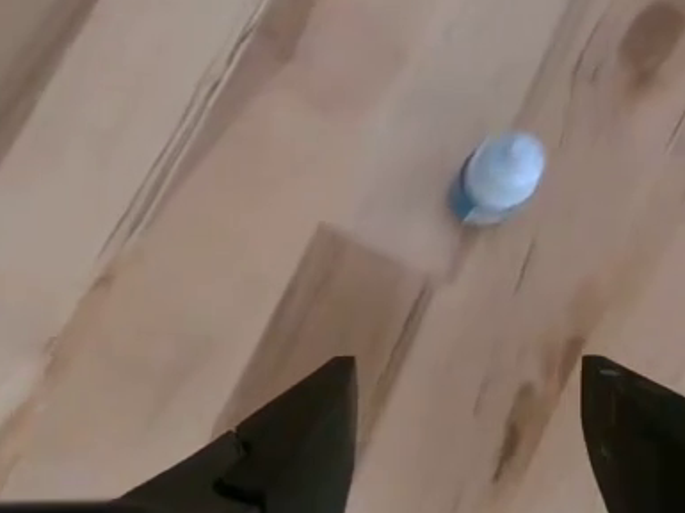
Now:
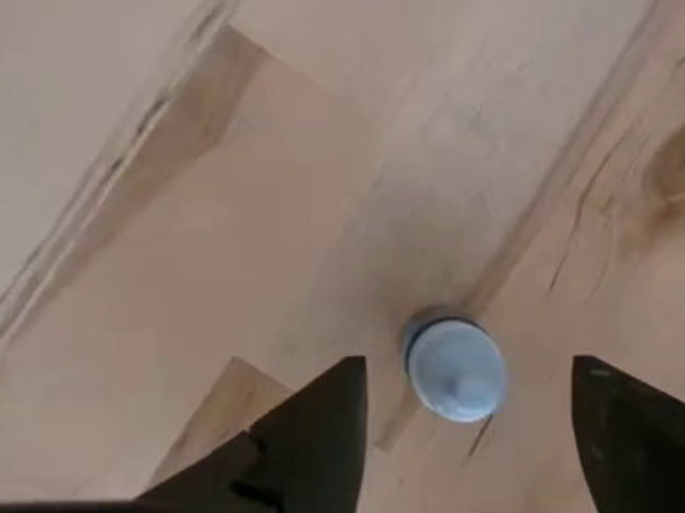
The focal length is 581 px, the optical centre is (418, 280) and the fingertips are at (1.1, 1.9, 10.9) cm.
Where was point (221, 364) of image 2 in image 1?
[311, 229]
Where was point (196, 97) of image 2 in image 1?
[273, 25]
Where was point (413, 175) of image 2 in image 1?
[443, 68]
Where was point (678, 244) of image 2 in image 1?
[656, 97]
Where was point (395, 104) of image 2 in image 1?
[422, 18]
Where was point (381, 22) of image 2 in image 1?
out of view
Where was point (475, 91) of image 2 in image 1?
[480, 3]
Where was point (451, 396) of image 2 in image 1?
[504, 168]
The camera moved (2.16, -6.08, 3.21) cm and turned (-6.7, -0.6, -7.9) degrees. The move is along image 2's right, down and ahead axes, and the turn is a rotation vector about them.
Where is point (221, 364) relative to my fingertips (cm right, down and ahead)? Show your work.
Match in image 1: (311, 229)
Lens distortion: small
Corrected for the turn = (311, 229) rotated by (6.7, 0.6, 7.9) degrees = (328, 146)
Disparity in y = 146 − 364 = -218 px
Pixels from centre = 146 − 280 = -134 px
Depth = (focal length × move down − pixels from centre × move ahead) / disparity = (581 × (-6.08) − (-134) × 3.21) / (-218) = (-3532.48 − (-430.14)) / (-218) = -3102.34 / (-218) = 14.2 cm
Right of the camera = (x − centre x) × depth / focal length = (221 − 418) × 14.2 / 581 = -4.8 cm
Down from the camera = (y − centre y) × depth / focal length = (364 − 280) × 14.2 / 581 = 2.1 cm
Offset = (right, down, depth) − fingertips = (-4.8, 2.1, 14.2) − (1.1, 1.9, 10.9) = (-5.9, 0.2, 3.3) cm
Between the fingers? no
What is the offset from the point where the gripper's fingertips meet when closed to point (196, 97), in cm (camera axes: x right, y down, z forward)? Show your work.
Match in image 1: (273, 25)
Lens distortion: small
Corrected for the turn = (273, 25) rotated by (6.7, 0.6, 7.9) degrees = (314, -79)
Disparity in y = -79 − 97 = -176 px
Pixels from centre = -79 − 280 = -359 px
Depth = (focal length × move down − pixels from centre × move ahead) / disparity = (581 × (-6.08) − (-359) × 3.21) / (-176) = (-3532.48 − (-1152.39)) / (-176) = -2380.09 / (-176) = 13.5 cm
Right of the camera = (x − centre x) × depth / focal length = (196 − 418) × 13.5 / 581 = -5.2 cm
Down from the camera = (y − centre y) × depth / focal length = (97 − 280) × 13.5 / 581 = -4.3 cm
Offset = (right, down, depth) − fingertips = (-5.2, -4.3, 13.5) − (1.1, 1.9, 10.9) = (-6.3, -6.2, 2.6) cm
Between the fingers? no
